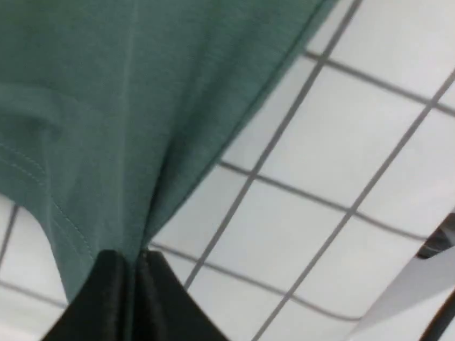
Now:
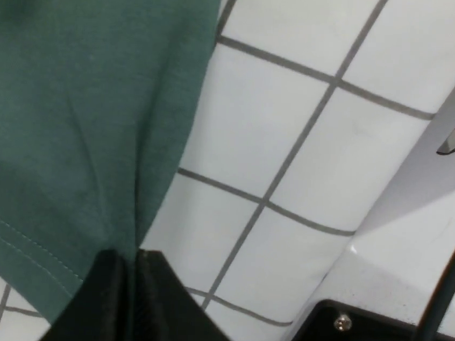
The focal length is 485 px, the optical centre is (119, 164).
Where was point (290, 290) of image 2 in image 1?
out of view
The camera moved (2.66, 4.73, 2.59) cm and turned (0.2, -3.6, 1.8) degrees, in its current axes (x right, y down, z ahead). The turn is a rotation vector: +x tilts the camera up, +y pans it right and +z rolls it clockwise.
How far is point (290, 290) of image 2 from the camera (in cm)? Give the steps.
Same point in image 1: out of view, so can't triangulate
Depth by eye ≈ 18.6 cm
